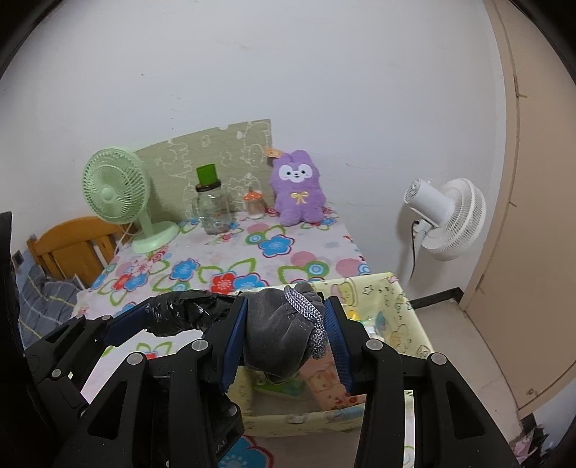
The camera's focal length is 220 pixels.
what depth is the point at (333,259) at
~44.7 centimeters
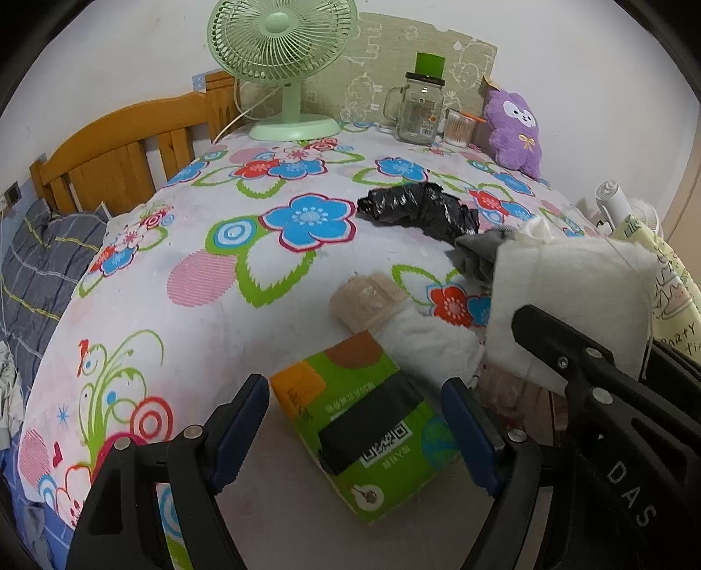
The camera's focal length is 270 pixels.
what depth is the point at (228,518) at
~8.2 centimeters
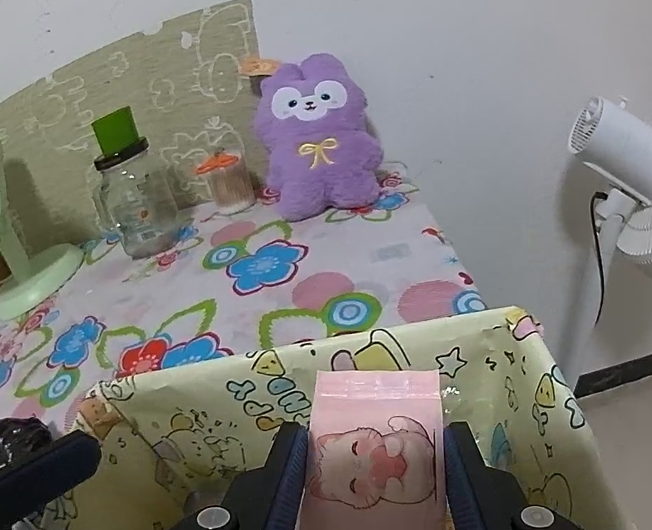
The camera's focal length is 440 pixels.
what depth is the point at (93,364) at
~36.0 centimeters
